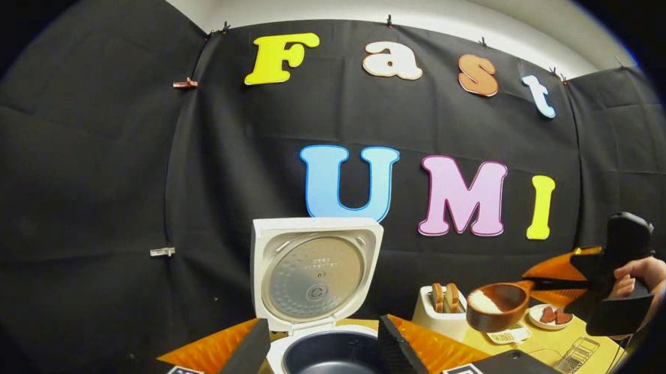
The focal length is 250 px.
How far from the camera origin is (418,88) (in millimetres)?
805

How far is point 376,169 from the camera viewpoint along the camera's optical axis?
2.580 ft

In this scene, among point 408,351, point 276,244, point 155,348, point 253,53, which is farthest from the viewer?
point 253,53

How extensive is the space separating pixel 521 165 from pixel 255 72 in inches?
44.78

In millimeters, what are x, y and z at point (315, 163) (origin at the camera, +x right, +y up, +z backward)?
(-58, 89, -796)

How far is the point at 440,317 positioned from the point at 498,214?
53.8 centimetres

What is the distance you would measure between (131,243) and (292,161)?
24.98 inches

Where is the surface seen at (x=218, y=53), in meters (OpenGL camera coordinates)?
(-0.498, 0.710, -0.845)

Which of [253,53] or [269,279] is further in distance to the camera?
[253,53]

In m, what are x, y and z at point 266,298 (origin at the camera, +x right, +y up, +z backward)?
(-0.108, -0.205, -0.343)

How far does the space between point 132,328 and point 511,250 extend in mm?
1424

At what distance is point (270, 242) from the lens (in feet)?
1.086

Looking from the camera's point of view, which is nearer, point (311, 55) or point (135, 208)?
point (135, 208)

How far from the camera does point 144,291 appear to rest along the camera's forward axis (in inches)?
21.82

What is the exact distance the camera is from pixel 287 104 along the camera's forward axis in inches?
32.19

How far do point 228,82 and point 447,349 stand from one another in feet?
3.474

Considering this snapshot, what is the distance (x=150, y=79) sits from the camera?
1.950 feet

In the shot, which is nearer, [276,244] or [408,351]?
[408,351]

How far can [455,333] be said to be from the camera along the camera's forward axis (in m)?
0.407

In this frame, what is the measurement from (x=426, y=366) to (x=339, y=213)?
0.711 metres

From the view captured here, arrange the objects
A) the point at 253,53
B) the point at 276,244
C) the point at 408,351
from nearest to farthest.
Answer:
1. the point at 408,351
2. the point at 276,244
3. the point at 253,53

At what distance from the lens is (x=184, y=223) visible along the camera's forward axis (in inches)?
30.05

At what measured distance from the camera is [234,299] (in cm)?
76.4
